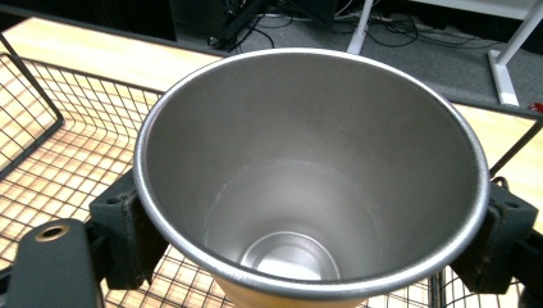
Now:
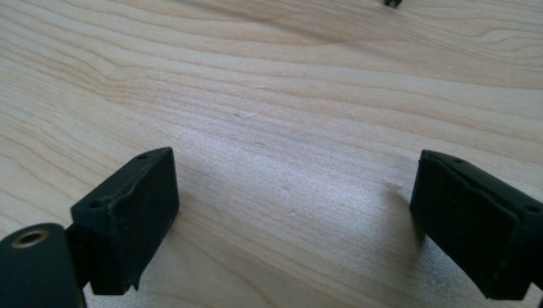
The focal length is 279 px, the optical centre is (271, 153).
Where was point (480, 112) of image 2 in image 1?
out of view
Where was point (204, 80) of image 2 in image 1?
out of view
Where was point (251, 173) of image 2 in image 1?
out of view
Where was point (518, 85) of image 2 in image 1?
out of view
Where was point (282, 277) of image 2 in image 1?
out of view
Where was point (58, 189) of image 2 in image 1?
out of view
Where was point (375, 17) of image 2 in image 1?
out of view
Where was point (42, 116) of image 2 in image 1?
out of view
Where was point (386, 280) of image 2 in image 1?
out of view
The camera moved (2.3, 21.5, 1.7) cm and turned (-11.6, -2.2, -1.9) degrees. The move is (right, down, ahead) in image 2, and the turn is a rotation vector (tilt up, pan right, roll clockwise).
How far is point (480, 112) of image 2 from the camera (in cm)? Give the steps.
Match in image 1: out of view, so can't triangulate
Depth by eye ≈ 11.8 cm
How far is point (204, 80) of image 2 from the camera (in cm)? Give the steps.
Match in image 1: out of view, so can't triangulate
Depth by eye ≈ 12.6 cm
